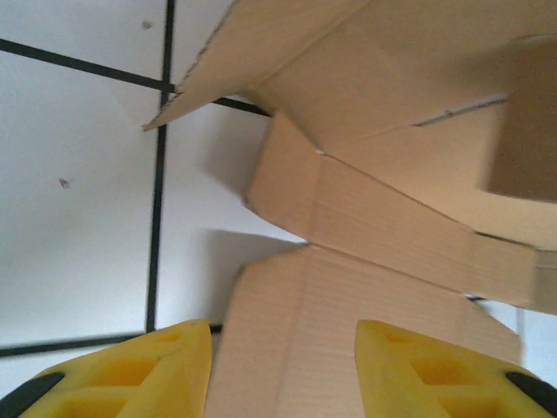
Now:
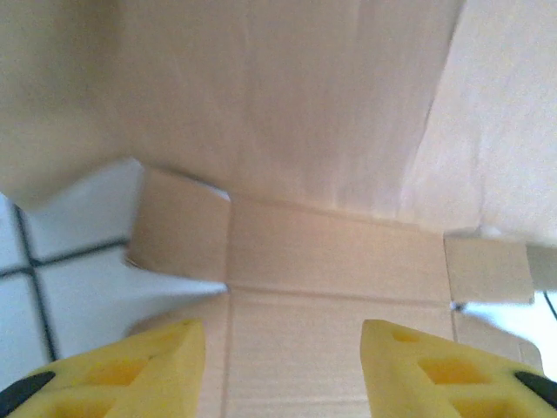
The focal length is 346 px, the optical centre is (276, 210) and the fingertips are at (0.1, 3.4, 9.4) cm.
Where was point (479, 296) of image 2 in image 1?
[486, 294]
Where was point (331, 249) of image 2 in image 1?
[389, 224]
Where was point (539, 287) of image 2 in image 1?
[534, 296]
